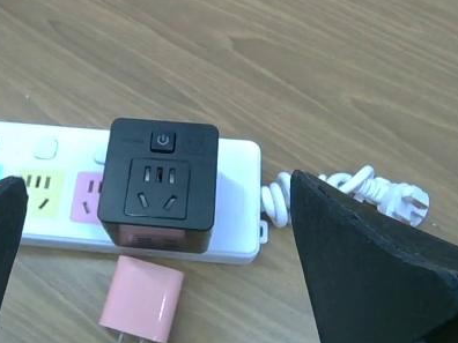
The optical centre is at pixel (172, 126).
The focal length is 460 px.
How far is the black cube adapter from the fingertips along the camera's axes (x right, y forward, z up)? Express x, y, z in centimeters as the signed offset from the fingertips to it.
(-0.1, 8.5, -1.0)
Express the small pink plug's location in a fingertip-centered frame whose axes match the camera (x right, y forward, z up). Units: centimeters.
(-1.2, 11.8, -8.2)
